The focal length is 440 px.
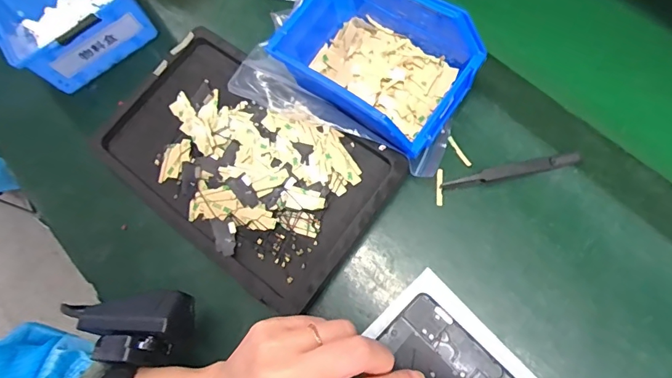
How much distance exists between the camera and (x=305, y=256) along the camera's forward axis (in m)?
0.35

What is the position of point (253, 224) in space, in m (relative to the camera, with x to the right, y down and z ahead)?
(-0.068, 0.029, 0.365)

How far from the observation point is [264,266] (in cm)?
35.3

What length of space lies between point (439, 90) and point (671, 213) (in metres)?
0.20

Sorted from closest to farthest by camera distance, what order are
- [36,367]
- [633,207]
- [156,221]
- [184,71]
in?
[36,367] → [633,207] → [156,221] → [184,71]

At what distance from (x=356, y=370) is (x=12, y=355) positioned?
0.23 meters

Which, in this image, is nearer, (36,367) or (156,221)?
(36,367)

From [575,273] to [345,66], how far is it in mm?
254

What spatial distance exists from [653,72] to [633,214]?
14.9cm

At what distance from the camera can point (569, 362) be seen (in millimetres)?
316

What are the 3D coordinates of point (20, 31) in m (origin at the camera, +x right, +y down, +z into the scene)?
(-0.374, -0.187, 0.527)

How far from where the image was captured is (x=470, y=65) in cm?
35.2

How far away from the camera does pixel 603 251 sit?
333 millimetres

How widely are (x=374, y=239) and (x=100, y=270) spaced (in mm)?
243

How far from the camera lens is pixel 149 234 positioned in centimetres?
38.9

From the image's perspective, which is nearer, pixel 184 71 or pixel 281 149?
pixel 281 149

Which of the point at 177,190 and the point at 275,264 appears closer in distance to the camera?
the point at 275,264

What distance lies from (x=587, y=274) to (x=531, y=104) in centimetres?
14.6

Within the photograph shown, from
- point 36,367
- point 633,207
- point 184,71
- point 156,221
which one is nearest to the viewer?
point 36,367

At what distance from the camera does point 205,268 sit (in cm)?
37.2

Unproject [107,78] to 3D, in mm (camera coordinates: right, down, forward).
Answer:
(-255, -124, 496)

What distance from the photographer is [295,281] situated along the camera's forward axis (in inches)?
13.65

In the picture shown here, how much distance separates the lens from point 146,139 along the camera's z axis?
414 millimetres
